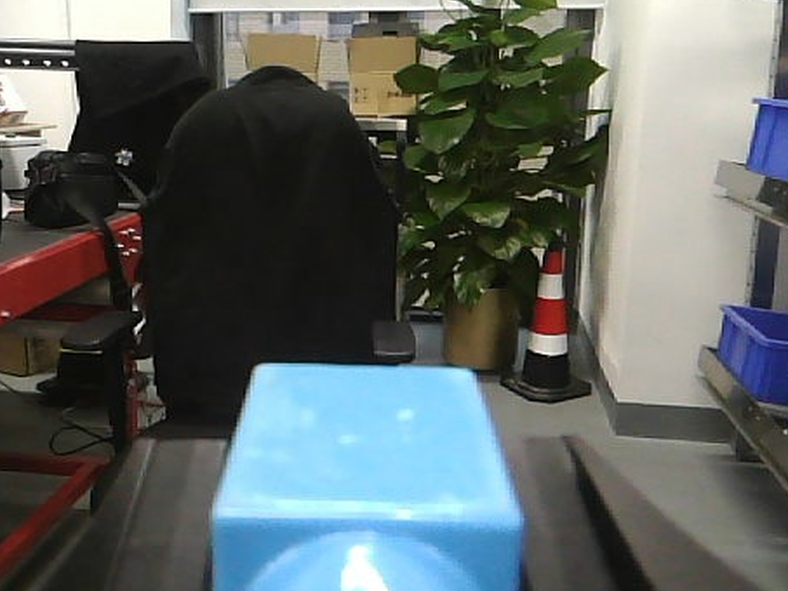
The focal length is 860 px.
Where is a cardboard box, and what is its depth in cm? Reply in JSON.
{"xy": [376, 59], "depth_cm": 311.2}
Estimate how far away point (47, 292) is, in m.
1.731
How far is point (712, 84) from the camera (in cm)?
240.6
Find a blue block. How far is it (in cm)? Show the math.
Location: (367, 513)
Edge pixels: (213, 538), (520, 538)
Apparent size = 520 - 213 = 307 px
True size ~ 2.8 cm
Depth = focal length * true size / apparent size = 860 * 2.8 / 307 = 7.8 cm
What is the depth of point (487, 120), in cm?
285.5
